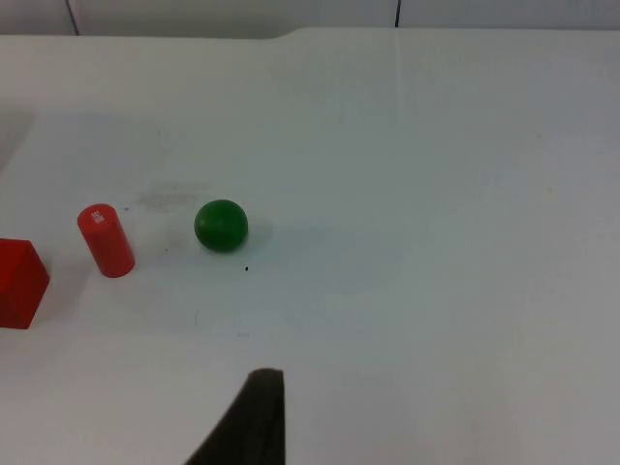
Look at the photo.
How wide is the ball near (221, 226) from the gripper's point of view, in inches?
1.7 in
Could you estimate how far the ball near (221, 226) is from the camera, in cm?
47.5 cm
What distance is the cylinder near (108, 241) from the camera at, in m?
0.448 m
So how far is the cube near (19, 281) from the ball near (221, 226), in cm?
15.1 cm
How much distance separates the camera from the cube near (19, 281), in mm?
433 mm
